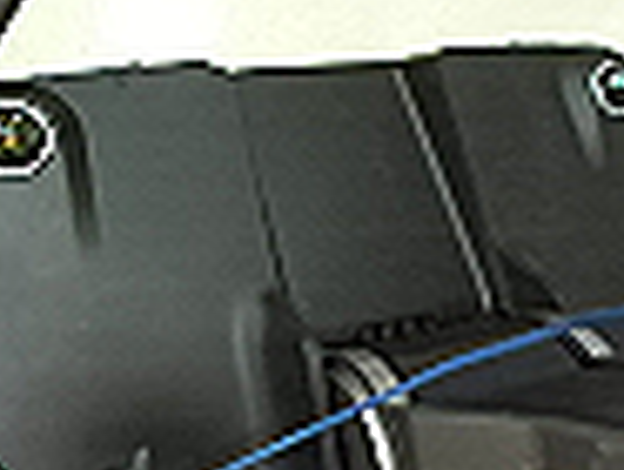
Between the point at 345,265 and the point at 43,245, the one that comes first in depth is the point at 43,245.
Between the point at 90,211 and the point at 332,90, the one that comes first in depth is the point at 90,211.
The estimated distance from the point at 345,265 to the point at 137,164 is 17 cm.
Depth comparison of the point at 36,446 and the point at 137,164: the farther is the point at 137,164.
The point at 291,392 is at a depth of 38 cm.
